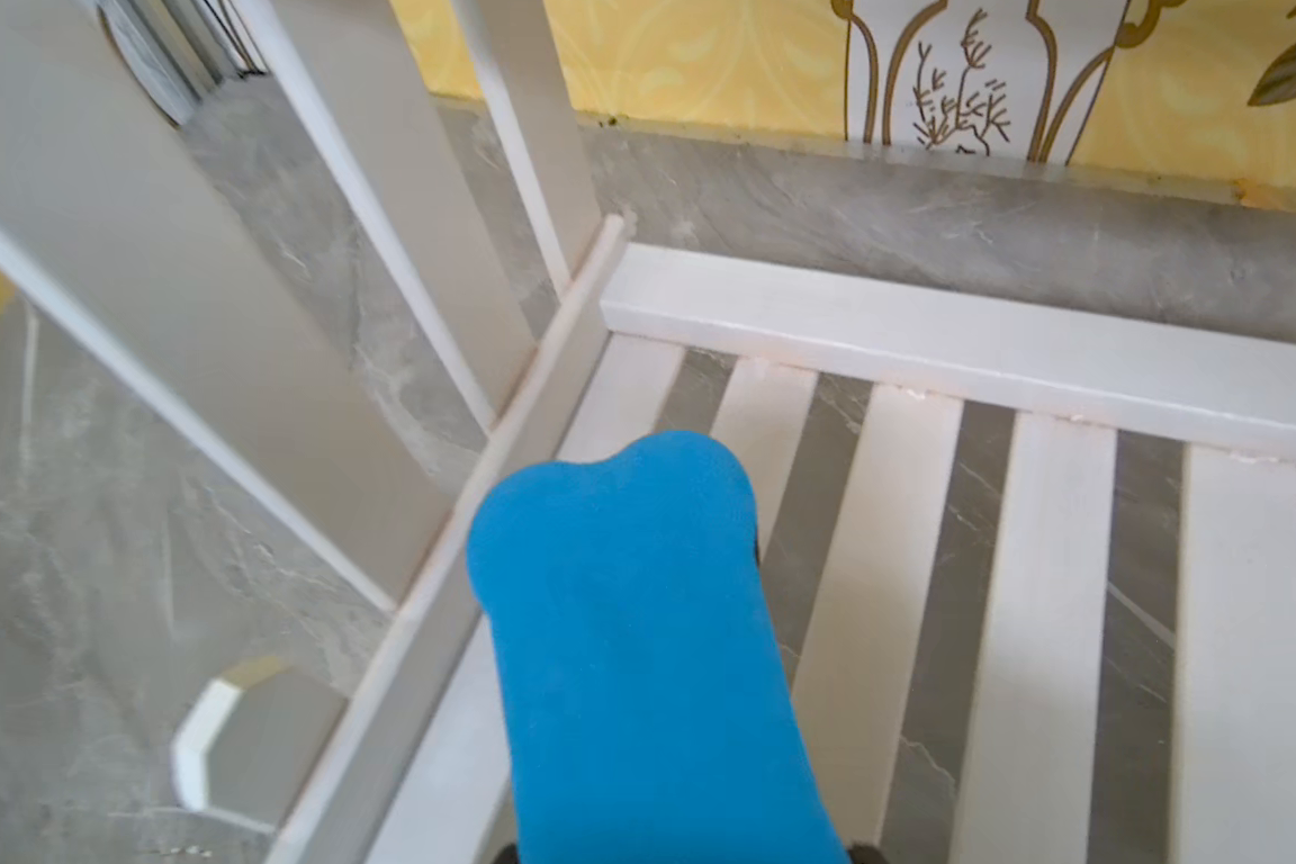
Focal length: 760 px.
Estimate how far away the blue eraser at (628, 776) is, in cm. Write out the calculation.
Physical size: about 3.3 cm
Edge pixels: (514, 788), (806, 758)
Size in pixels = sqrt((806 - 514)^2 + (788 - 758)^2) = 294 px
Distance = focal length * physical size / size in pixels = 760 * 3.3 / 294 = 8.5 cm
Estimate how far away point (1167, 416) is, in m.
0.152
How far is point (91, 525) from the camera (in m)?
0.346
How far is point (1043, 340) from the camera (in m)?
0.163
